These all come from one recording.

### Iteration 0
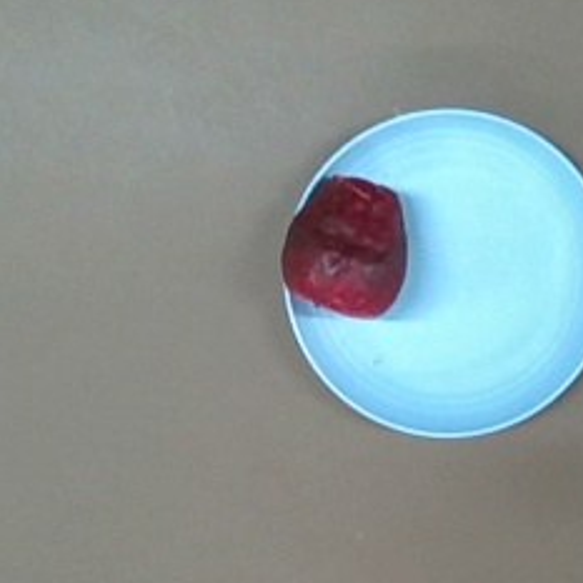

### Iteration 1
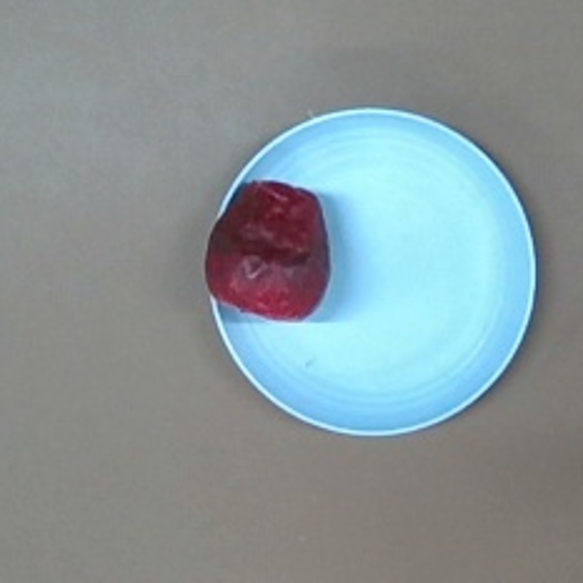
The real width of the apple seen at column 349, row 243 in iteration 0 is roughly 7 cm.
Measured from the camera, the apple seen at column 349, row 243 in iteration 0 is 54 cm away.
